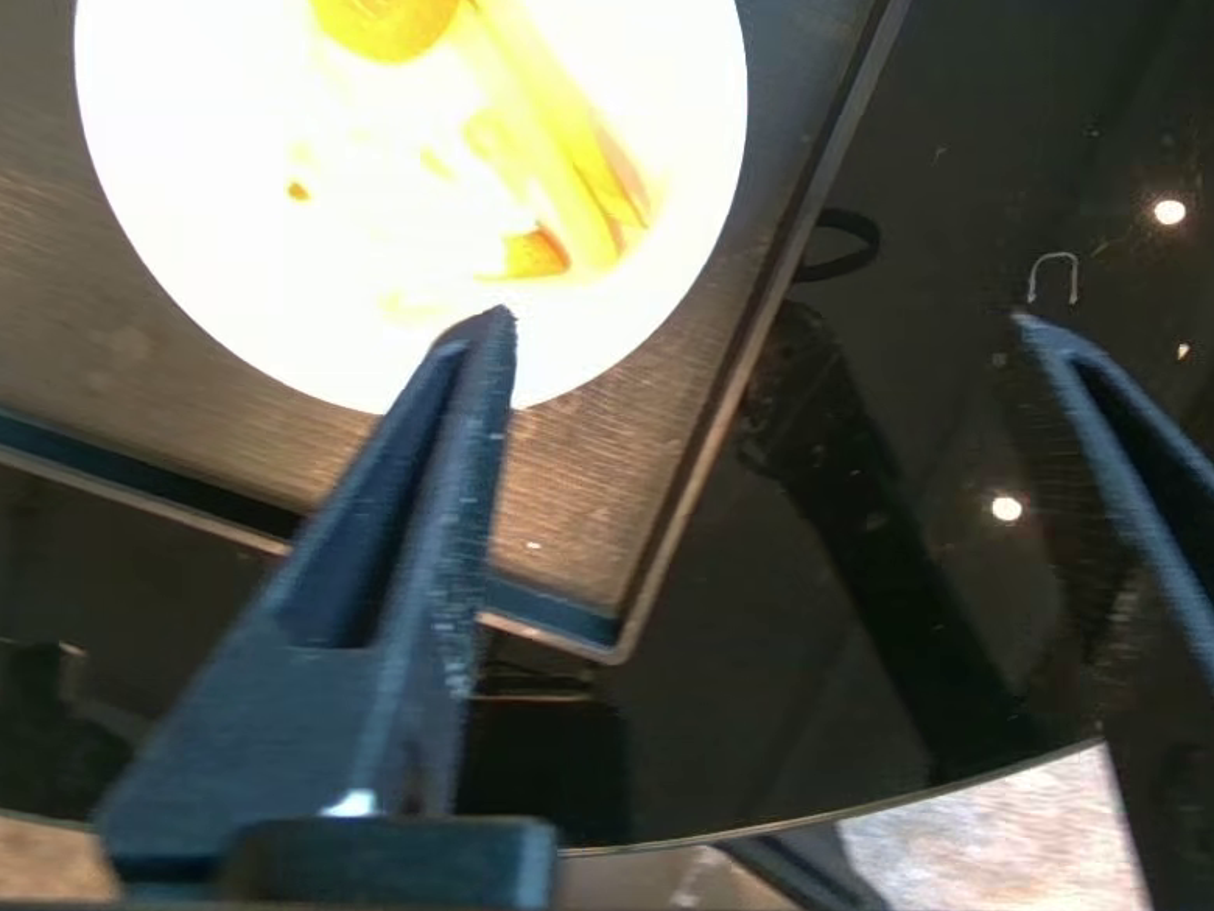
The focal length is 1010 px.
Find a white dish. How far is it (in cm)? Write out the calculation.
Position in the image: (193, 24)
Endpoints: (81, 114), (744, 114)
Size in pixels = 744 − 81 = 663 px
Actual size ≈ 12.5 cm
Depth = focal length × actual size / size in pixels = 1010 × 12.5 / 663 = 19.0 cm
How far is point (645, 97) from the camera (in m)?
0.210
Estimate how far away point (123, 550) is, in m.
0.259
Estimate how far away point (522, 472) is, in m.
0.251
